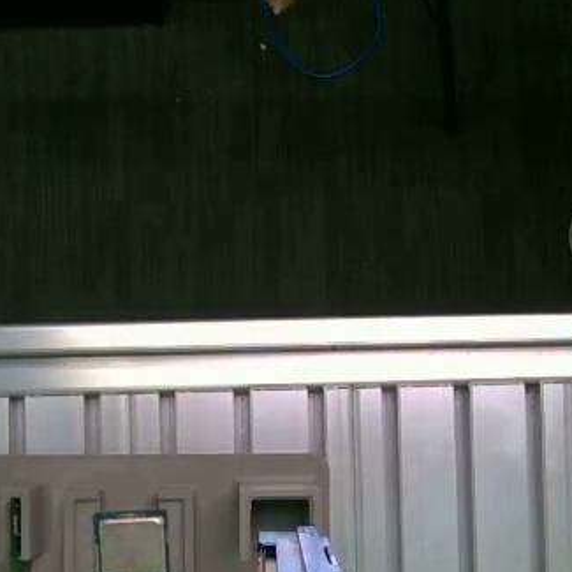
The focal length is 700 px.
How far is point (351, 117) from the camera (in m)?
1.199
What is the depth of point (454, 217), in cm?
120.4
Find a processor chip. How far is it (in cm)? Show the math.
Location: (131, 546)
Opposite edges: (95, 550), (166, 547)
Size in the image = √((166 - 95)² + (550 - 547)²) = 71 px
Actual size ≈ 3.5 cm
Distance = focal length × actual size / size in the image = 700 × 3.5 / 71 = 34.5 cm
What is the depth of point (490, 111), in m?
1.214
